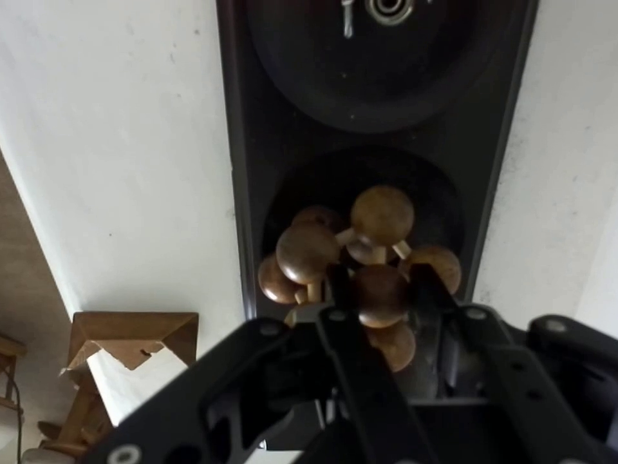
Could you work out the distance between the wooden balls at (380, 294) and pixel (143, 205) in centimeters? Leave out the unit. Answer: 11.3
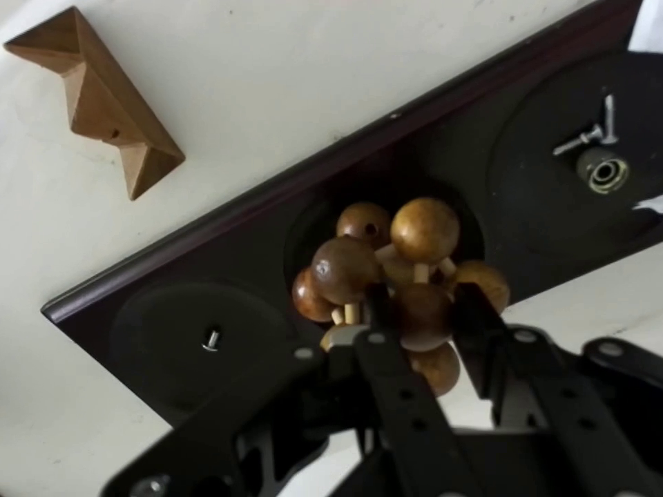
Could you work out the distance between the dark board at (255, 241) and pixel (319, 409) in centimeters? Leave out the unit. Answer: 11.0
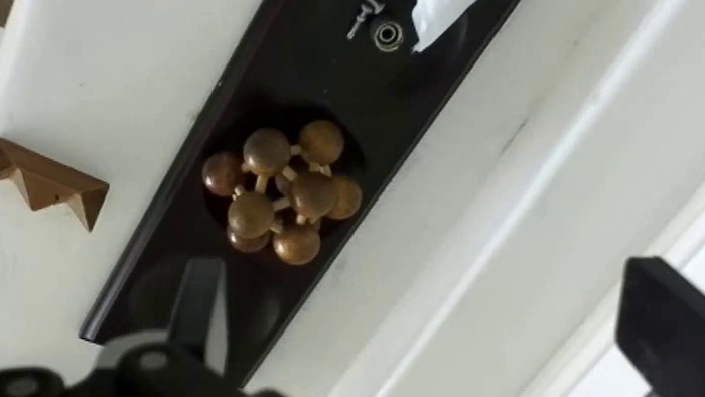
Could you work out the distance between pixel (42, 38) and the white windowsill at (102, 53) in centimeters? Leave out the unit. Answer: 2.8
